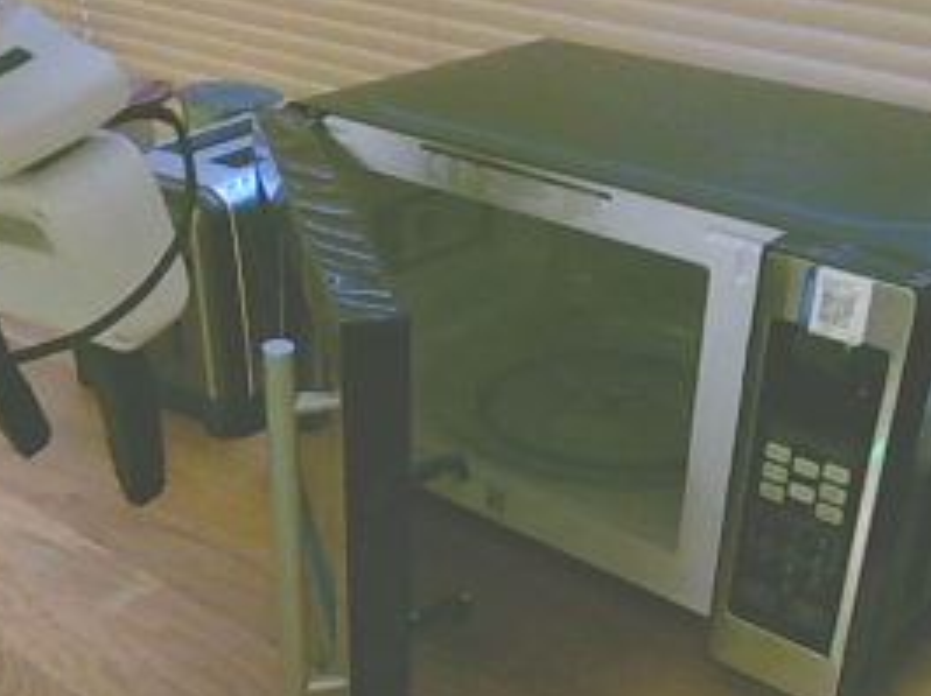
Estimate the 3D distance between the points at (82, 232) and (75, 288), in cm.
3.8
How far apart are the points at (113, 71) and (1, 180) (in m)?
0.057
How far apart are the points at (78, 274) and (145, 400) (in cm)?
8.5
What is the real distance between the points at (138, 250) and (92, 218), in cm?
2.2
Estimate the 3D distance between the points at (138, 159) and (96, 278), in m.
0.048
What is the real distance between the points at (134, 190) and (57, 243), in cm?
3.7
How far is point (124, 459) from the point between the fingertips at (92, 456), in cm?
5.1
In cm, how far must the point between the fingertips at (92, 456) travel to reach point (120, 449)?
5.4
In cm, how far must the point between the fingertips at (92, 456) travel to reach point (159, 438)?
5.5
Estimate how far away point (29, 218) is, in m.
0.531
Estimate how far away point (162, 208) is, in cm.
52.4
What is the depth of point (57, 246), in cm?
52.5
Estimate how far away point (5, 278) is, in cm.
56.6
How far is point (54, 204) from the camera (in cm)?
49.6
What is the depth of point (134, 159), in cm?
51.5
